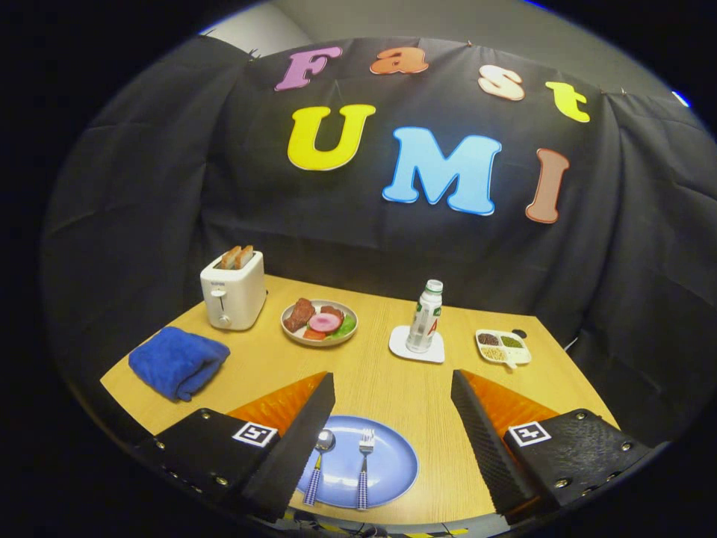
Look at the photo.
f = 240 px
### Under 270 mm from the camera, the white coaster at (x=400, y=344)? (yes/no)
no

### Would you say point (x=258, y=386) lies more than 860 mm from where the camera is? (yes/no)
no

### From the camera, how far is the wooden table at (x=377, y=373)?
roughly 476 mm

